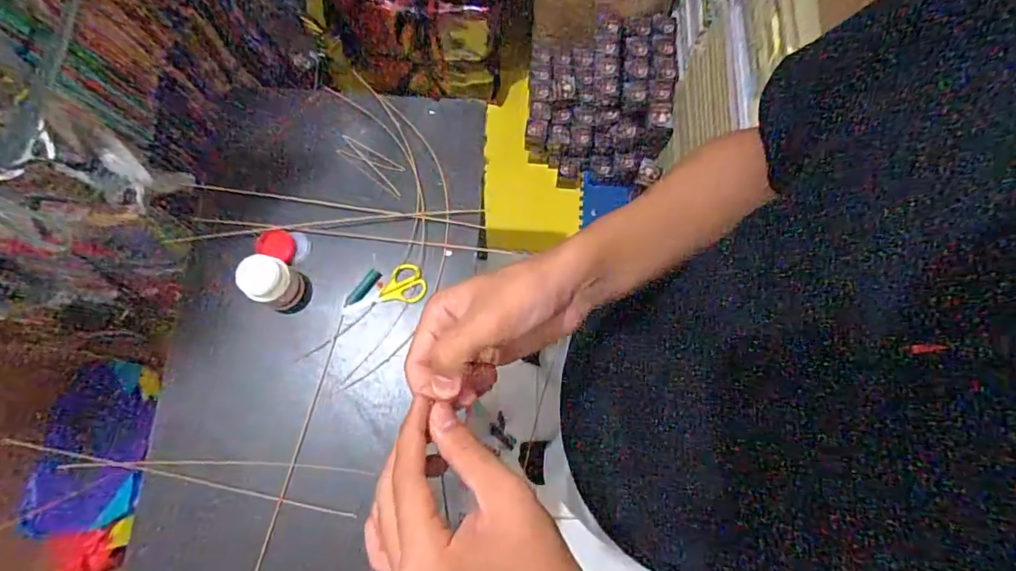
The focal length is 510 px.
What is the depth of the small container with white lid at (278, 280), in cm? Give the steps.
Opposite edges: (235, 267), (310, 299)
True span ≈ 10.6 cm
Apparent span = √((310 - 235)² + (299 - 267)²) = 82 px
Distance = focal length · true span / apparent span = 510 · 10.6 / 82 = 65.9 cm
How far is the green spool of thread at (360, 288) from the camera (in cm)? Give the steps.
Opposite edges: (378, 270), (346, 307)
True span ≈ 6.7 cm
Apparent span = √((378 - 346)² + (307 - 270)²) = 49 px
Distance = focal length · true span / apparent span = 510 · 6.7 / 49 = 69.7 cm
